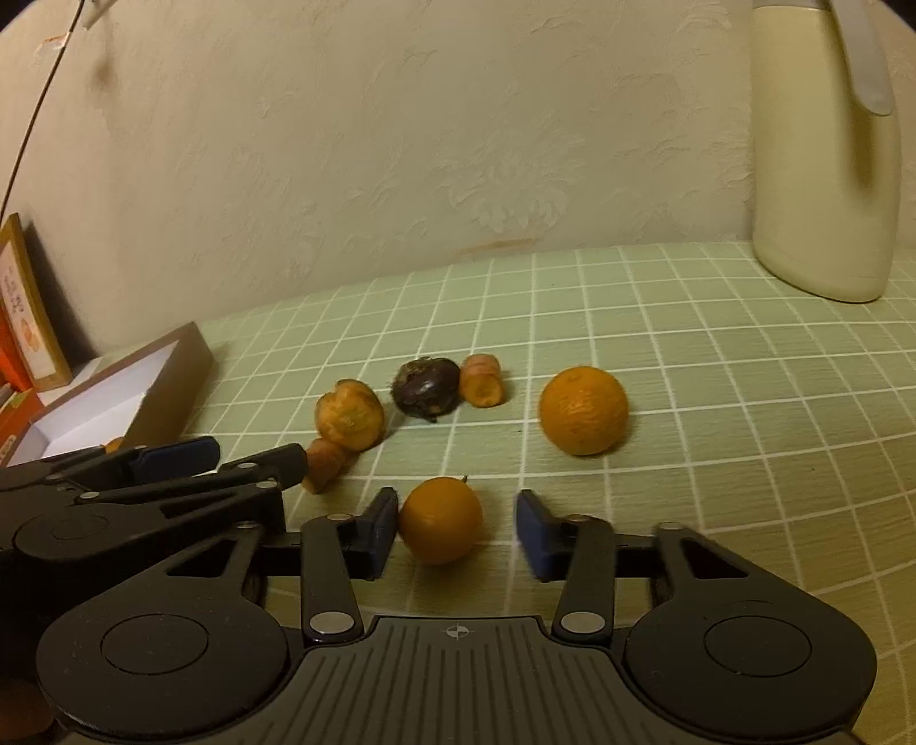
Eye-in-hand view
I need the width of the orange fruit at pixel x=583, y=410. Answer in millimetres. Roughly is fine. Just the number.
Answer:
38
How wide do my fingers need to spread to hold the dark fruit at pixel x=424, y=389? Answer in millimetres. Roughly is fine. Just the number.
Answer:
36
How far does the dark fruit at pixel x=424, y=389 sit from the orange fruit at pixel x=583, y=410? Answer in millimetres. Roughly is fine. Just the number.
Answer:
86
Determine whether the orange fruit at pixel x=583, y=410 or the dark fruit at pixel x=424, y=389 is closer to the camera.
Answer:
orange fruit
